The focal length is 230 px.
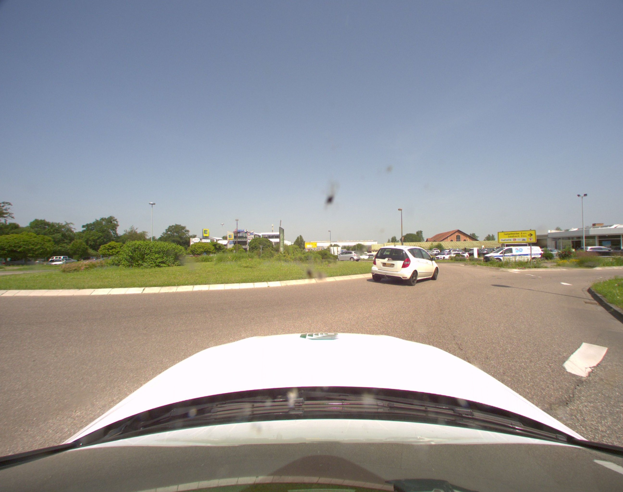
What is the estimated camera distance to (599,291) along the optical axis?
714 centimetres

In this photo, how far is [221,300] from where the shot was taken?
21.1ft

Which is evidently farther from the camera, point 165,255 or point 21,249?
point 21,249

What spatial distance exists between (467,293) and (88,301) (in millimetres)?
11363

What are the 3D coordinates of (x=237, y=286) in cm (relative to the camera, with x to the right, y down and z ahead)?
(-284, 150, 846)

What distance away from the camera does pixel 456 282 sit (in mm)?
10222

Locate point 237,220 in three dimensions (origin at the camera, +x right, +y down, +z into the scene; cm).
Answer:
(-1562, -476, 4670)

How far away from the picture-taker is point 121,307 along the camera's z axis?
5.76 m

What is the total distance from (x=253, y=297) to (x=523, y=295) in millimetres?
8484

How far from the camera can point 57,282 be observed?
9180 mm

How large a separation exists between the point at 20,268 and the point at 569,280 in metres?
56.4

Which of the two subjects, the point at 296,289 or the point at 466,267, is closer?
the point at 296,289

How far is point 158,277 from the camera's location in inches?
397

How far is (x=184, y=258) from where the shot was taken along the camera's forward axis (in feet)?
55.6

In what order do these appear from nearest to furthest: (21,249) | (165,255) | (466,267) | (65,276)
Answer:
(65,276) < (165,255) < (466,267) < (21,249)

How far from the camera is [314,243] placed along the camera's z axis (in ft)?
153

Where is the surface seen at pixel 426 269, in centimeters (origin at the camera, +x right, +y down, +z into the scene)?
(470, 106, 995)

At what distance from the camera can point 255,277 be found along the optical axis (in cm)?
950

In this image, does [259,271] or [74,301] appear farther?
[259,271]

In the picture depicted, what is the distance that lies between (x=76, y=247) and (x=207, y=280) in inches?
3276

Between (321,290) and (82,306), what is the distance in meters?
6.35

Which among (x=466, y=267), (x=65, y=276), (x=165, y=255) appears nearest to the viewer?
(x=65, y=276)

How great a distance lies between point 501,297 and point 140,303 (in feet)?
33.6
